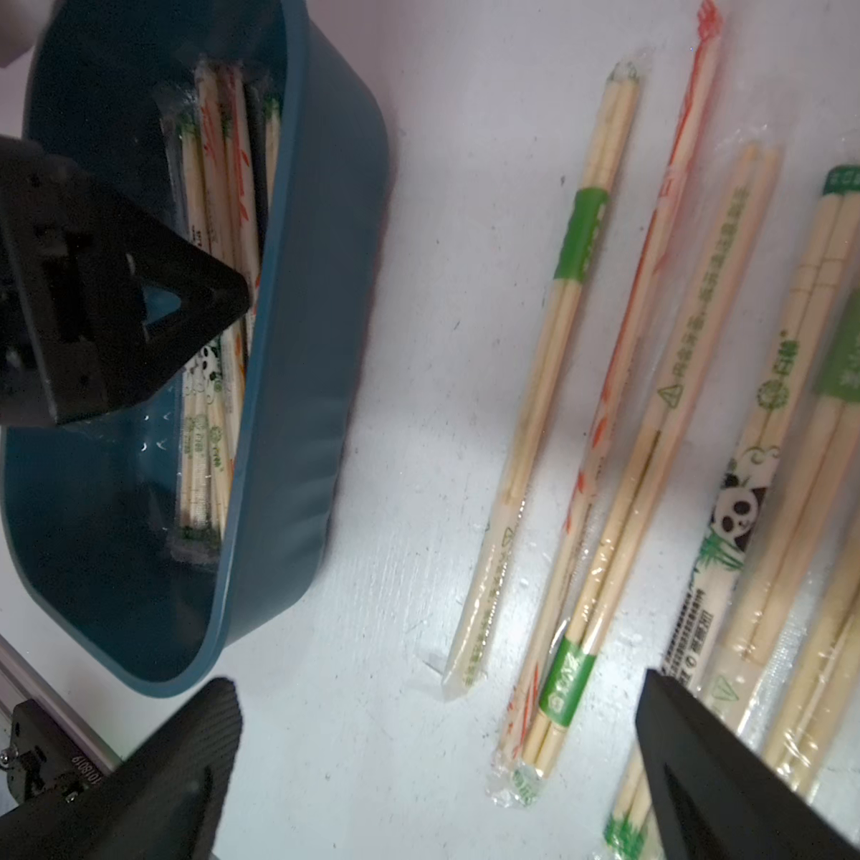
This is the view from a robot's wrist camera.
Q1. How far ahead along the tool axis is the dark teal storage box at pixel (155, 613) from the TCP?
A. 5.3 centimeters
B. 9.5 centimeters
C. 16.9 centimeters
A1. B

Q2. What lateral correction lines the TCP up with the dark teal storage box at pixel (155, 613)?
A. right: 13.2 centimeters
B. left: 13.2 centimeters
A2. B

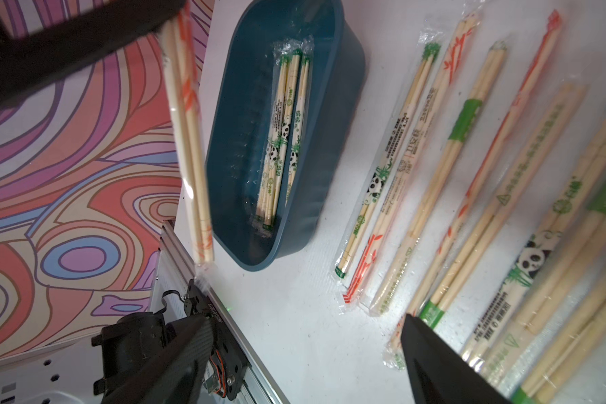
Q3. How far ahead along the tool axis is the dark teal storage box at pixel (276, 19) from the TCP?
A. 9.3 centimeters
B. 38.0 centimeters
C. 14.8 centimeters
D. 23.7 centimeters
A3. D

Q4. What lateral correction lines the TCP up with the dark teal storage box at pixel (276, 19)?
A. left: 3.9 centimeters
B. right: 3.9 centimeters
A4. A

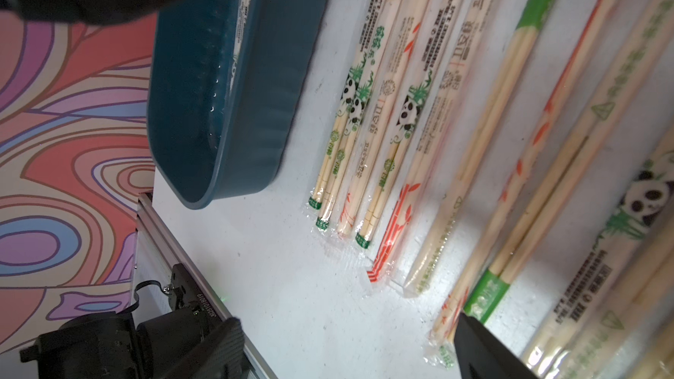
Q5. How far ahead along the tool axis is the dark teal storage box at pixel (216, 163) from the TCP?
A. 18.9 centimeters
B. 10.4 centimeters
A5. B

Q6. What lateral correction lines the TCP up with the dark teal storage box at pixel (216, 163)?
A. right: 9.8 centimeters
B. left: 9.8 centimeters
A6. B

